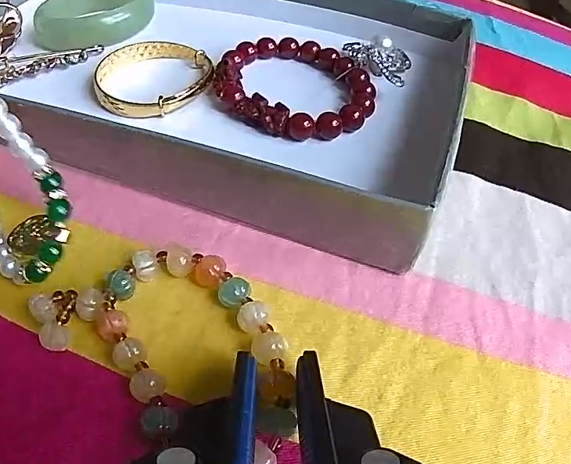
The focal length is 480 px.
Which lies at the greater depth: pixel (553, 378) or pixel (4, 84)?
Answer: Pixel (4, 84).
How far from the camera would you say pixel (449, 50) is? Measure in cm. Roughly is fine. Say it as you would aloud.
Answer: Twenty-five centimetres.
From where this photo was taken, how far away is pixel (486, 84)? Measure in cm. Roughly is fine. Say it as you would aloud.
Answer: Twenty-five centimetres.
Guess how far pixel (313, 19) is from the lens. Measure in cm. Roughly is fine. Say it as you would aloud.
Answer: Twenty-seven centimetres.
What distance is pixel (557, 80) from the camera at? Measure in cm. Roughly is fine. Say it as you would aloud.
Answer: Twenty-seven centimetres.
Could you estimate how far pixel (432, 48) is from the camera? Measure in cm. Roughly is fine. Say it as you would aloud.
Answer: Twenty-five centimetres.
